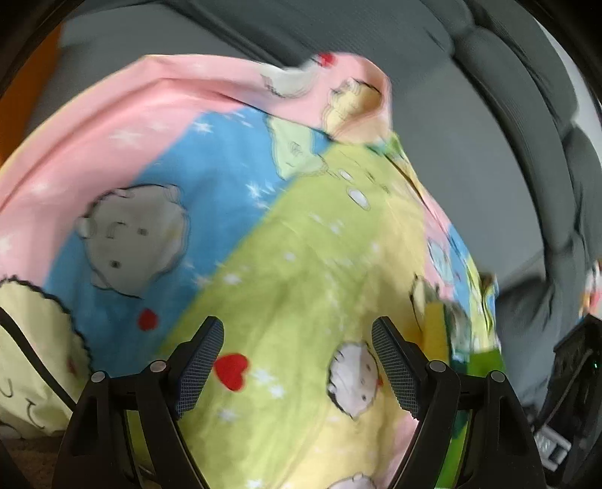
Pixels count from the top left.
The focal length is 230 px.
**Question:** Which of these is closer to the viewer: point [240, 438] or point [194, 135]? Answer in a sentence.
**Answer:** Point [240, 438] is the nearer one.

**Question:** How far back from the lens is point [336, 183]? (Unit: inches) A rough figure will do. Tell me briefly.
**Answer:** Looks like 12 inches.

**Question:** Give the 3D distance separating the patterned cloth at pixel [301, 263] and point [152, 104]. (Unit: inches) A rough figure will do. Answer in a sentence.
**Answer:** They're about 8 inches apart.

